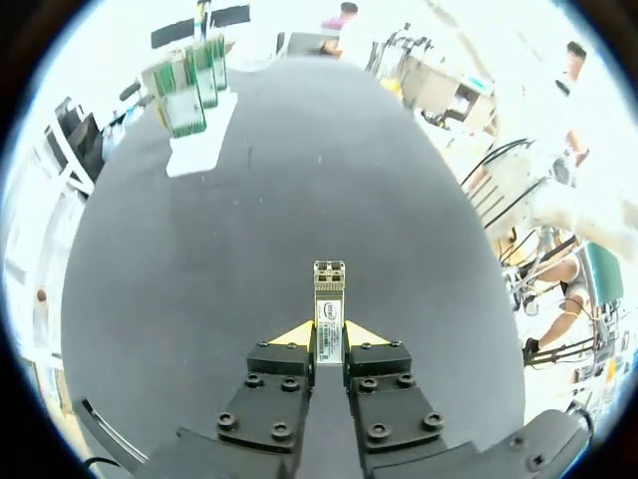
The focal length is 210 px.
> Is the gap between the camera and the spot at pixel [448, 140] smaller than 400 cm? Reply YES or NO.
YES.
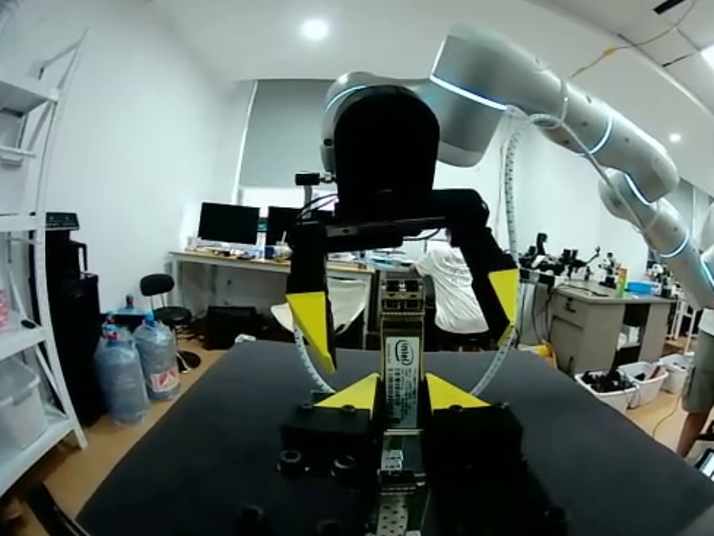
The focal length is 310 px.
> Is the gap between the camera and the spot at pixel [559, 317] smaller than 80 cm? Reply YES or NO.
NO.
